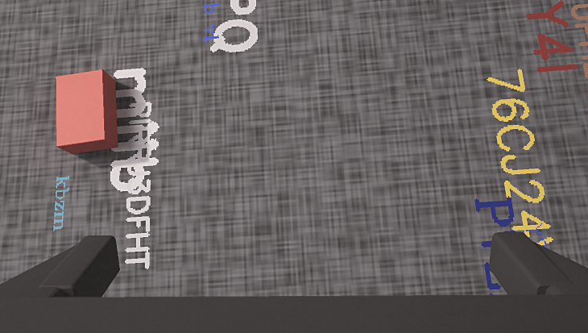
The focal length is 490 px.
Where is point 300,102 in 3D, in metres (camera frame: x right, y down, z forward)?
(0.004, -0.034, 0.261)

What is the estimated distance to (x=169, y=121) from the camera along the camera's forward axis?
26.4cm

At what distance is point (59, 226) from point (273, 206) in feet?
0.37

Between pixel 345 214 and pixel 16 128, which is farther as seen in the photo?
pixel 16 128

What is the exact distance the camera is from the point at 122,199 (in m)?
0.26

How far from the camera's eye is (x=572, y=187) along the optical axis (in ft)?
0.79

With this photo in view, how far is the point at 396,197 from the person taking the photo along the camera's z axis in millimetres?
246

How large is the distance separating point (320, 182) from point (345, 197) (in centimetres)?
1.4

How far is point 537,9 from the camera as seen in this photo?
26.2 centimetres

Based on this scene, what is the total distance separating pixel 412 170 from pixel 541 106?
0.246ft

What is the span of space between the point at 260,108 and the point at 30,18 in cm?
15.1

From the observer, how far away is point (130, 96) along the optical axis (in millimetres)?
269

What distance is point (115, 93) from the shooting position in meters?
0.27

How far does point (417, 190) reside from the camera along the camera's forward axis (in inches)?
9.67

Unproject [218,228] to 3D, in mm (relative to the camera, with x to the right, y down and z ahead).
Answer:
(-38, 32, 249)
